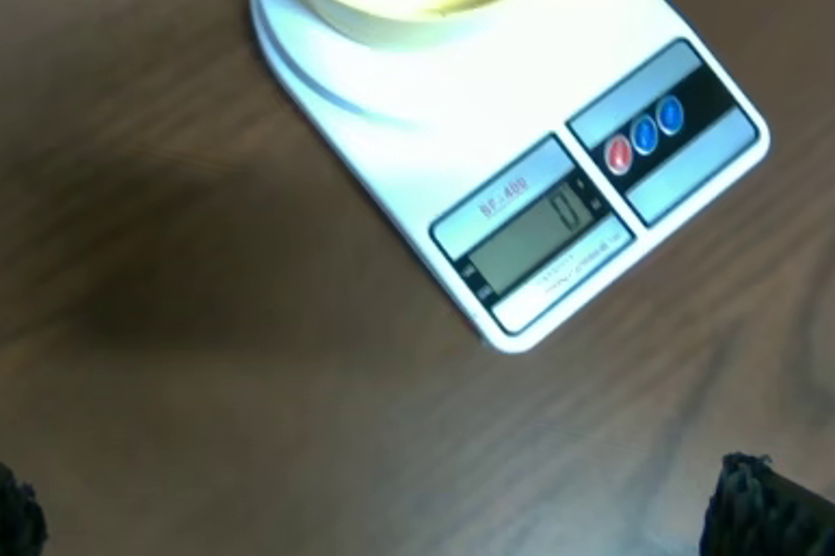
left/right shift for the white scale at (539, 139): Right by 6.7 cm.
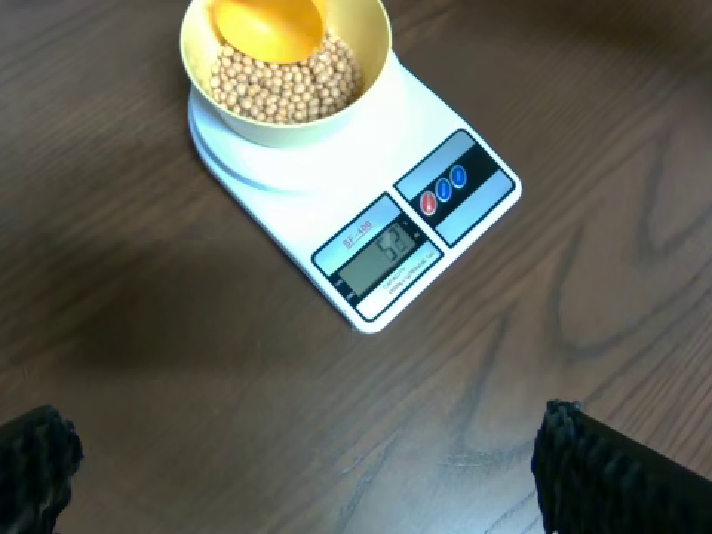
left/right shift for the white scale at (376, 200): Right by 4.3 cm.
